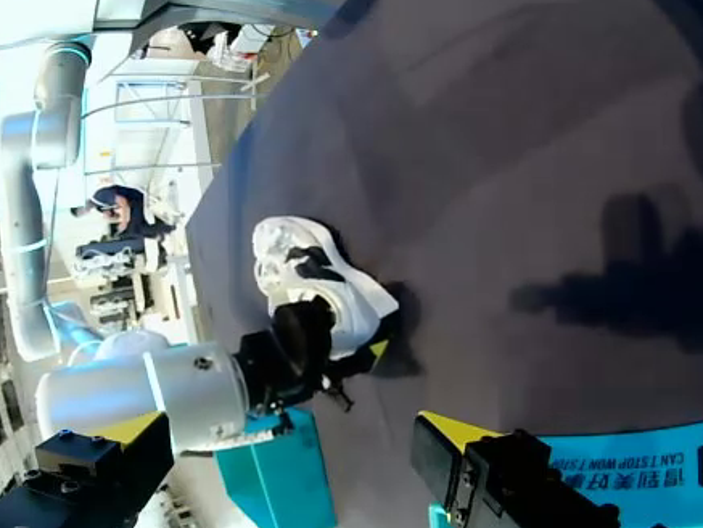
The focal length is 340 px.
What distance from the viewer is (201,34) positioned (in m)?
1.835

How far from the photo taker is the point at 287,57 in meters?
1.858

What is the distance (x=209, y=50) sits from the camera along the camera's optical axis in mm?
2155

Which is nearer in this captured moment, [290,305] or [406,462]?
[290,305]

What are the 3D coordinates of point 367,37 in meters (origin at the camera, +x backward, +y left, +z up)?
(-0.416, -0.037, 0.328)

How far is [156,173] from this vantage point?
13.160 feet

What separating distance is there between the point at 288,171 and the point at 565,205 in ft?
1.559

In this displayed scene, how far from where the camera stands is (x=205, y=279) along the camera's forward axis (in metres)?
1.062

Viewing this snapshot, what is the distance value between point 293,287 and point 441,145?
0.259 m

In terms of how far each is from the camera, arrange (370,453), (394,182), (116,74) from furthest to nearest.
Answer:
1. (116,74)
2. (370,453)
3. (394,182)

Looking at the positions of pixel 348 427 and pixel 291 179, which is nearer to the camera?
pixel 348 427

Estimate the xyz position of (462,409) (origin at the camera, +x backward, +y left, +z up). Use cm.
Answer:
(-37.2, -14.1, -17.1)

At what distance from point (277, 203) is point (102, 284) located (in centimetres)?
605.3

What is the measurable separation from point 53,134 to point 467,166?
65.0 cm

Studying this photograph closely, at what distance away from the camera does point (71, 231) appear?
407.8 centimetres

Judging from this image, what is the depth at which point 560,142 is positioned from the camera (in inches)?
10.36

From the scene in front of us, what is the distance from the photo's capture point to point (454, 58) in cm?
32.9

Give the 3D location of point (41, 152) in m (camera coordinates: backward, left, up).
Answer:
(-0.384, 0.525, 0.216)

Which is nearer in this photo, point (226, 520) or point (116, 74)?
point (116, 74)

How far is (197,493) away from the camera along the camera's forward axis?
205.72 inches

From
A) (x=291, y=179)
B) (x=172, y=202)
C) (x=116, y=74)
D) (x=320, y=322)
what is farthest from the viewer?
(x=172, y=202)

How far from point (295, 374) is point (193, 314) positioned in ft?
4.815

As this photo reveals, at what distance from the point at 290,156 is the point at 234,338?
0.561m
